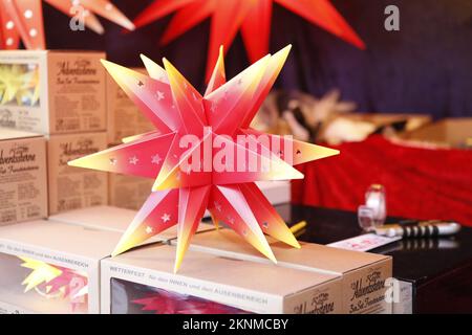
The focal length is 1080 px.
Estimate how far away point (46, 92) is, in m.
1.824
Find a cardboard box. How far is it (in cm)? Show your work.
Pixel: (211, 285)
Edges: (102, 278), (339, 293)
Span in the image = sqrt((339 - 102)^2 + (293 - 278)^2) = 237 px
Actual span ≈ 31.0 cm
Distance = focal length * actual span / span in the image = 1080 * 31.0 / 237 = 141.3 cm
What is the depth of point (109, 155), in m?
1.496
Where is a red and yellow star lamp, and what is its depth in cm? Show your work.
Pixel: (204, 153)
Edges: (103, 63), (298, 245)
Span in the image = sqrt((298 - 103)^2 + (245 - 63)^2) = 267 px
Actual span ≈ 37.2 cm
Distance = focal length * actual span / span in the image = 1080 * 37.2 / 267 = 150.5 cm
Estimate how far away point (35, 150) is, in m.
1.785
